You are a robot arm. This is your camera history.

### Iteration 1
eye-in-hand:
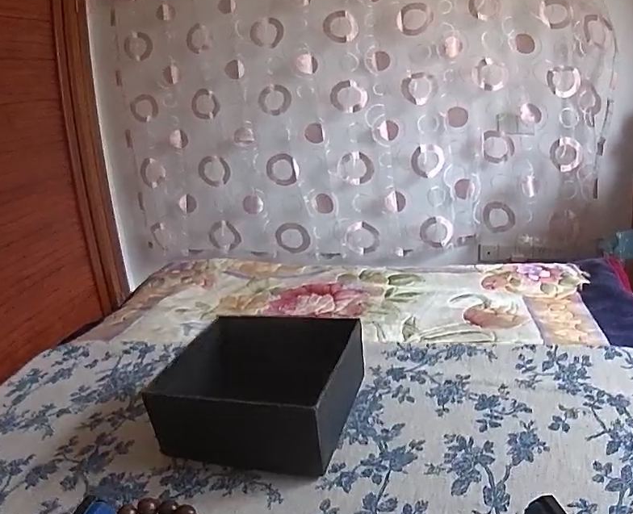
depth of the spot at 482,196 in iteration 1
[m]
2.12m.
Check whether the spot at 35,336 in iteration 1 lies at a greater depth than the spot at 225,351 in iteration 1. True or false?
True.

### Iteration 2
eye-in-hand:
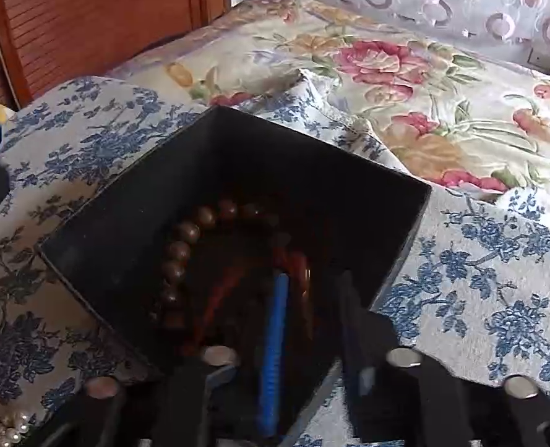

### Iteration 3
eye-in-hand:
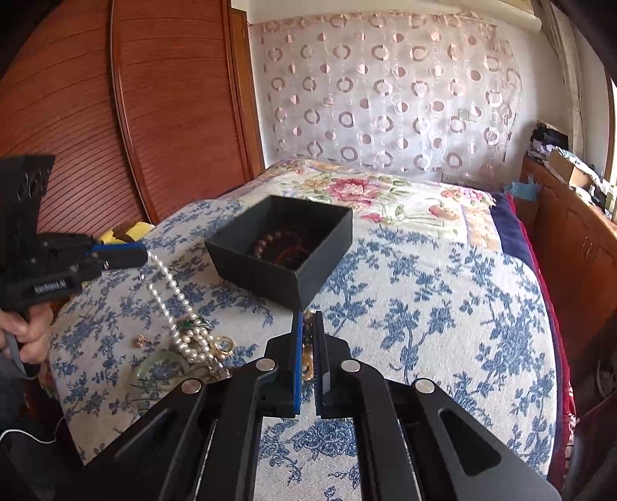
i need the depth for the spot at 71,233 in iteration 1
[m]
1.34m.
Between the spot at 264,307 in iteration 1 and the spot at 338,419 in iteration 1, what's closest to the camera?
The spot at 338,419 in iteration 1.
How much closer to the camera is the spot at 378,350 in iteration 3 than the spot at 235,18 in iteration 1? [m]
1.88m.
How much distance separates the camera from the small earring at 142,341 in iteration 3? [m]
0.21m.
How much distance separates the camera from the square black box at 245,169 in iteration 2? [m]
0.21m.
